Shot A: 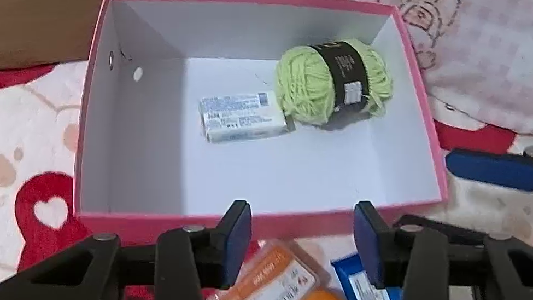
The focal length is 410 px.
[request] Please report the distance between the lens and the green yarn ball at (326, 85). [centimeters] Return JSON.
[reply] {"estimate_cm": 37.2}
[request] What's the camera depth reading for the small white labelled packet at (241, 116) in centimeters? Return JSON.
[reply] {"estimate_cm": 38.8}
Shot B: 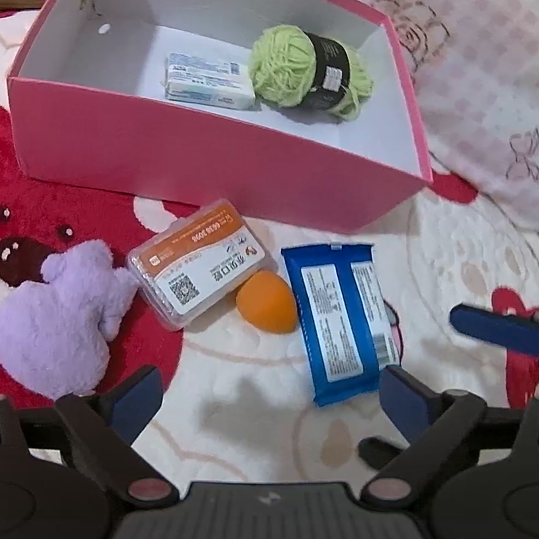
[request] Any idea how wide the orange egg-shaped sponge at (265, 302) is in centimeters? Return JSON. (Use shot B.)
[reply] {"estimate_cm": 3.8}
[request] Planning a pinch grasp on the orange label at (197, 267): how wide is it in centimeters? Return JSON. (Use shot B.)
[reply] {"estimate_cm": 5.9}
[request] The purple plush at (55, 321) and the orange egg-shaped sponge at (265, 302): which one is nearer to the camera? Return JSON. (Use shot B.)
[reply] {"estimate": "purple plush"}
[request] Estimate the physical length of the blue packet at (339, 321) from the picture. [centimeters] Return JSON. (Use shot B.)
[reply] {"estimate_cm": 12.2}
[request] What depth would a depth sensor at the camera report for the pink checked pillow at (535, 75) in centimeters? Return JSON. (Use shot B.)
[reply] {"estimate_cm": 35.0}
